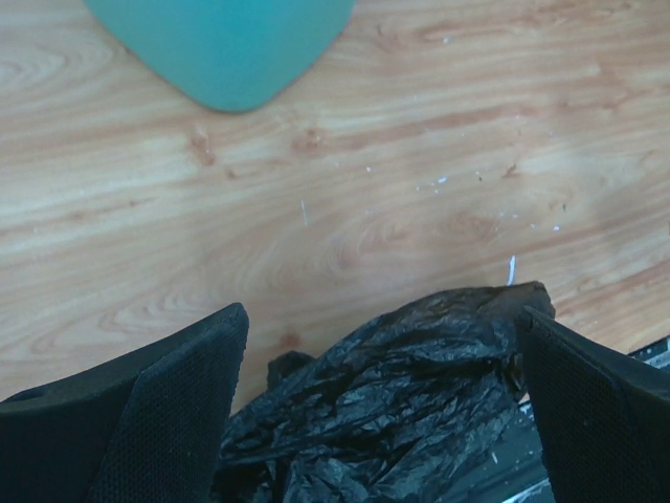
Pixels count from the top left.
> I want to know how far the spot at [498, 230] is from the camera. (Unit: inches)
16.2 inches
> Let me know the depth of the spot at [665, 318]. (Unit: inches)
16.7 inches
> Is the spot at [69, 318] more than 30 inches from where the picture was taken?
no
